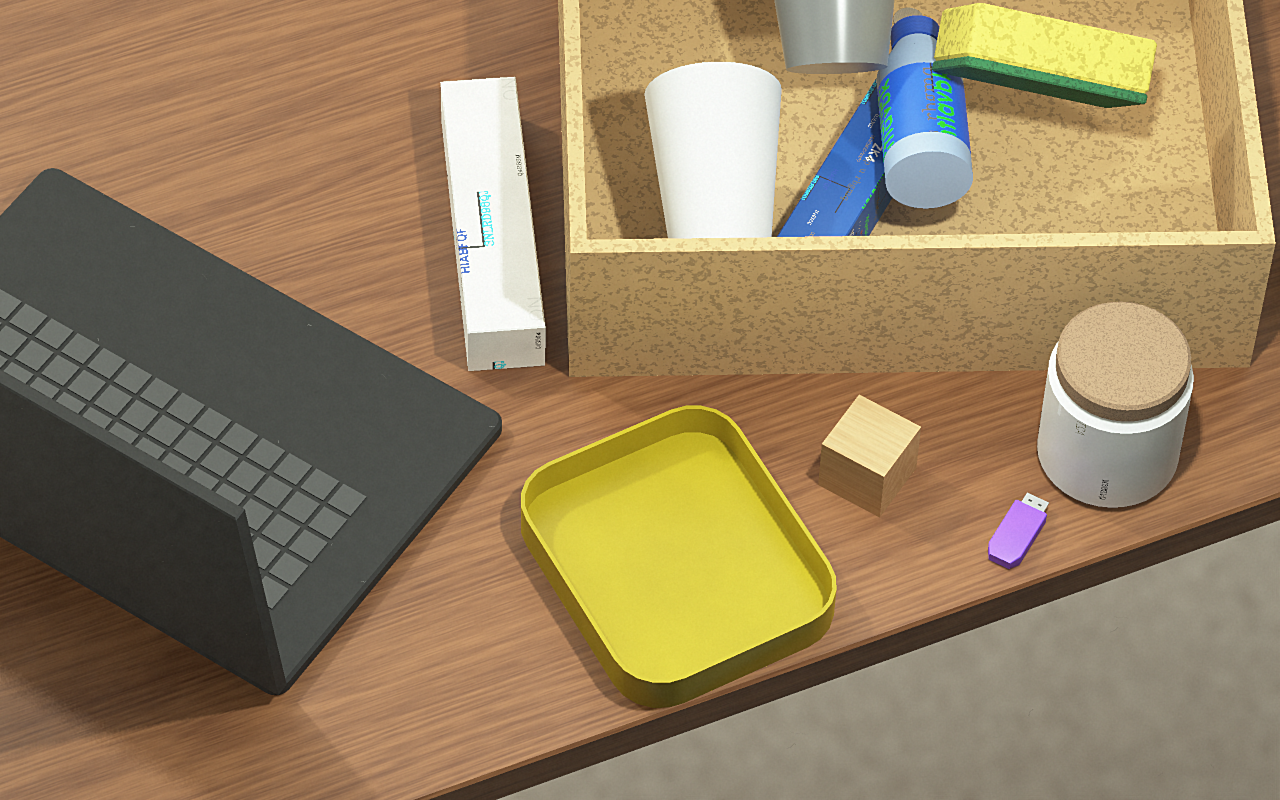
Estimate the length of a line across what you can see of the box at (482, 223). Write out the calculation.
True size ≈ 4.6 cm
Edge pixels: (453, 227), (532, 219)
Size in pixels = sqrt((532 - 453)^2 + (227 - 219)^2) = 79 px
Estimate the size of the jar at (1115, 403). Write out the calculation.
True size ≈ 12.1 cm
Edge pixels: (1097, 505), (1134, 303)
Size in pixels = sqrt((1134 - 1097)^2 + (505 - 303)^2) = 205 px
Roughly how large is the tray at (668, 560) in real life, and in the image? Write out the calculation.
True size ≈ 14.6 cm
Edge pixels: (573, 620), (780, 490)
Size in pixels = sqrt((780 - 573)^2 + (620 - 490)^2) = 244 px
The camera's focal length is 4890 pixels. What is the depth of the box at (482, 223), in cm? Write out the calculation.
Depth = focal length * true size / size in pixels = 4890 * 4.6 / 79 = 284.7 cm
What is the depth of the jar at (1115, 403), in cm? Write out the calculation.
Depth = focal length * true size / size in pixels = 4890 * 12.1 / 205 = 288.6 cm
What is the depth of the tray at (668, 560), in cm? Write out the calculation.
Depth = focal length * true size / size in pixels = 4890 * 14.6 / 244 = 292.6 cm
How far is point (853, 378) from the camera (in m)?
2.862
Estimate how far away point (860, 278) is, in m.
2.789
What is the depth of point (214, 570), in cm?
261.8
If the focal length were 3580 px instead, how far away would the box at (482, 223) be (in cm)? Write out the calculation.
Depth = focal length * true size / size in pixels = 3580 * 4.6 / 79 = 208.5 cm
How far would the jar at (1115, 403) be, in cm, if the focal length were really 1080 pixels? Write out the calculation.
Depth = focal length * true size / size in pixels = 1080 * 12.1 / 205 = 63.7 cm
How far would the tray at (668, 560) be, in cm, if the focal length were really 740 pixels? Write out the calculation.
Depth = focal length * true size / size in pixels = 740 * 14.6 / 244 = 44.3 cm
